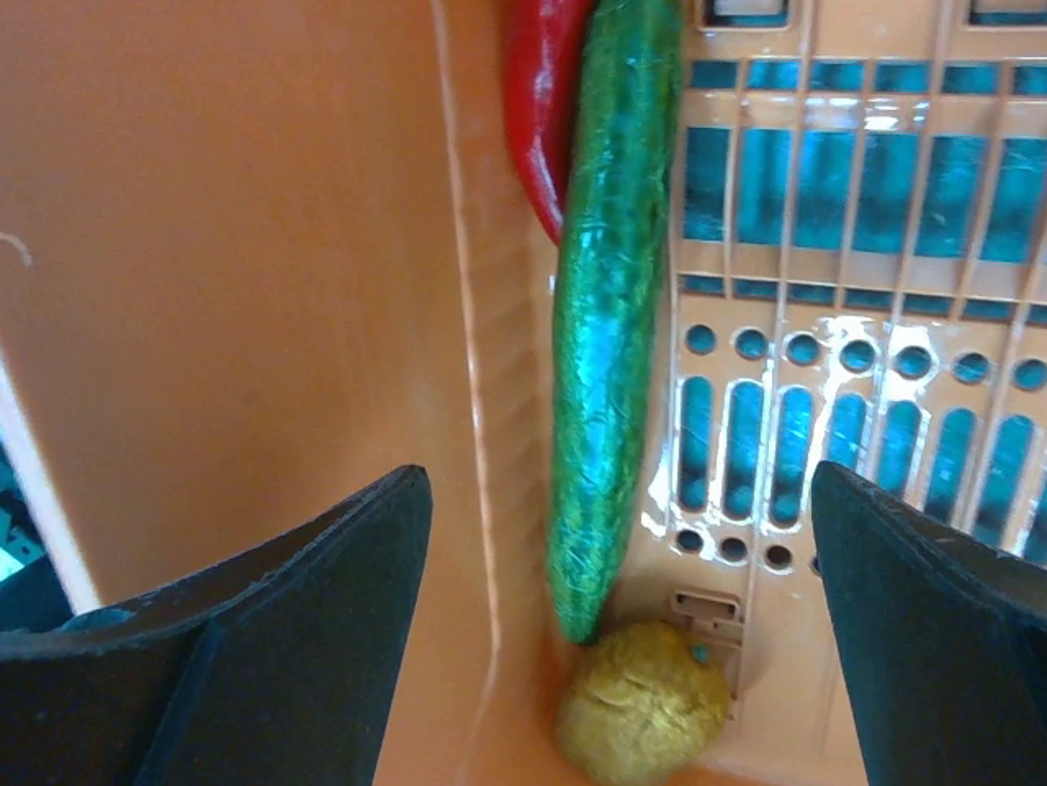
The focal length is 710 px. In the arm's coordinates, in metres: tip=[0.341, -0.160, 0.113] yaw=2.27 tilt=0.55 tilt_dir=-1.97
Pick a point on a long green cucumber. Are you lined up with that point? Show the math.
Long green cucumber: at (632, 72)
Going straight down, the gripper lands at: (688, 354)
Gap right in the image ≈ -0.011 m
Gap up in the image ≈ 0.081 m
Image right, in the arm's axes = (cos(yaw), sin(yaw)) = (cos(2.27), sin(2.27)) = (-0.644, 0.765)
Image up, in the arm's axes = (-sin(yaw), cos(yaw)) = (-0.765, -0.644)
Move = gap right × image right + gap up × image up = -0.011 × (-0.644, 0.765) + 0.081 × (-0.765, -0.644) = (-0.055, -0.061) m
Goal = tip + move = (0.341, -0.160) + (-0.055, -0.061) = (0.286, -0.221) m
Length of the move = √((-0.055)² + (-0.061)²) = 0.082 m
Lined up (within 0.02 m)? 0.082 ≥ 0.02, so no
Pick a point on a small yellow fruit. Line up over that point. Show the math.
Small yellow fruit: at (647, 700)
Going straight down, the gripper lands at: (688, 354)
Gap right in the image ≈ -0.004 m
Gap up in the image ≈ -0.110 m
Image right, in the arm's axes = (cos(yaw), sin(yaw)) = (cos(2.27), sin(2.27)) = (-0.644, 0.765)
Image up, in the arm's axes = (-sin(yaw), cos(yaw)) = (-0.765, -0.644)
Move = gap right × image right + gap up × image up = -0.004 × (-0.644, 0.765) + (-0.110) × (-0.765, -0.644) = (0.087, 0.068) m
Goal = tip + move = (0.341, -0.160) + (0.087, 0.068) = (0.428, -0.092) m
Length of the move = √(0.087² + 0.068²) = 0.110 m
Lined up to begin with (within 0.02 m)? 0.110 ≥ 0.02, so no
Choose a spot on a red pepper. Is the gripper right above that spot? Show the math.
Red pepper: at (550, 115)
Going straight down, the gripper lands at: (688, 354)
Gap right in the image ≈ -0.035 m
Gap up in the image ≈ 0.071 m
Image right, in the arm's axes = (cos(yaw), sin(yaw)) = (cos(2.27), sin(2.27)) = (-0.644, 0.765)
Image up, in the arm's axes = (-sin(yaw), cos(yaw)) = (-0.765, -0.644)
Move = gap right × image right + gap up × image up = -0.035 × (-0.644, 0.765) + 0.071 × (-0.765, -0.644) = (-0.032, -0.072) m
Goal = tip + move = (0.341, -0.160) + (-0.032, -0.072) = (0.309, -0.232) m
Length of the move = √((-0.032)² + (-0.072)²) = 0.079 m
Lined up (within 0.02 m)? 0.079 ≥ 0.02, so no
